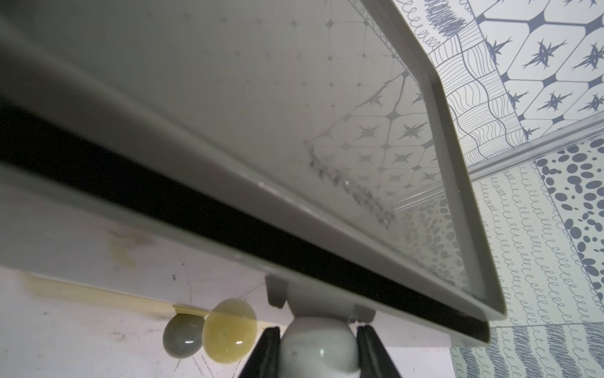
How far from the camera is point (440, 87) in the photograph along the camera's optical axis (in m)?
0.22

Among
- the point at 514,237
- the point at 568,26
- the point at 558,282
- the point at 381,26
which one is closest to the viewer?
the point at 381,26

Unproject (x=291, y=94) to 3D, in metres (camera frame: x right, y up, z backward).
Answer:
(-0.003, 0.024, -0.070)

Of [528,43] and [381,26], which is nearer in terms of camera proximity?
[381,26]

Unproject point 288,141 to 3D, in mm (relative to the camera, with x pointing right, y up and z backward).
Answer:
(-3, 10, -61)

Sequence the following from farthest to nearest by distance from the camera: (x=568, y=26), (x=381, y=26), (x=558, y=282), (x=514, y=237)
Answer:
(x=514, y=237) → (x=558, y=282) → (x=568, y=26) → (x=381, y=26)

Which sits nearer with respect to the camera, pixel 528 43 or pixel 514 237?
pixel 528 43

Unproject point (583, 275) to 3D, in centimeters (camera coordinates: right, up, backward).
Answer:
(53.9, -15.5, -44.6)

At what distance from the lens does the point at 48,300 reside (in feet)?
0.58

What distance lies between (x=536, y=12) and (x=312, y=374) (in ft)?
1.58

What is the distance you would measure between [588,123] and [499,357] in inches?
19.30

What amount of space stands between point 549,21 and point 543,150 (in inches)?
12.45

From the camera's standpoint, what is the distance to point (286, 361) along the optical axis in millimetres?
79

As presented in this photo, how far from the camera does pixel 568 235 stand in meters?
0.48

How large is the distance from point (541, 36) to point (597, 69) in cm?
15.3

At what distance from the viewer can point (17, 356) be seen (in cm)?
16.0

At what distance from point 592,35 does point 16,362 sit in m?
0.69

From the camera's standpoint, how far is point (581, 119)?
49.2cm

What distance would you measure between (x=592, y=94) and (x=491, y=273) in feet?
1.87

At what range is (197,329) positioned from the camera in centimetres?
18.3

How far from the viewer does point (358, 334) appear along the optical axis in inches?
3.50

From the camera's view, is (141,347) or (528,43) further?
(528,43)

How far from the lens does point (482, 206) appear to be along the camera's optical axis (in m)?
0.61
